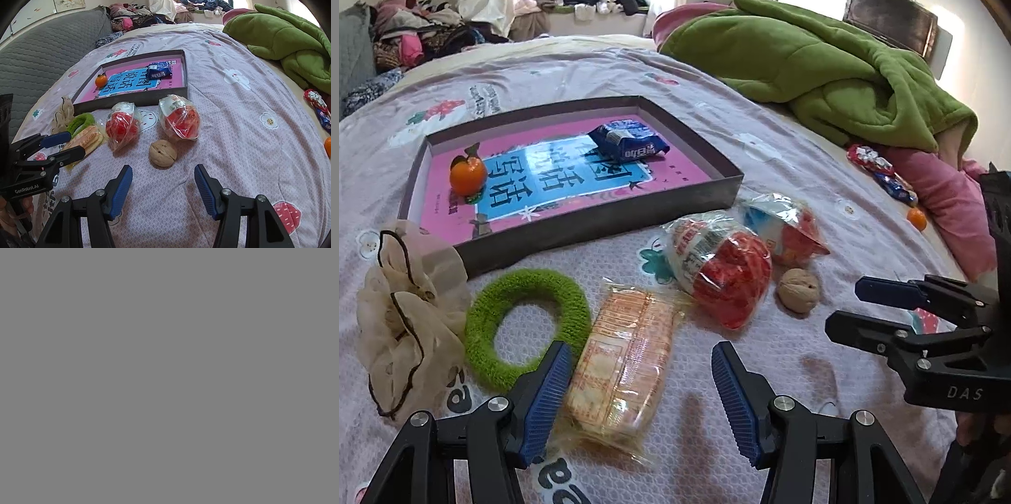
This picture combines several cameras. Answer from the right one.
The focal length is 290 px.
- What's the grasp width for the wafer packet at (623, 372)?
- 3.9 cm
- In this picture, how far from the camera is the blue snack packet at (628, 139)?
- 26.6 cm
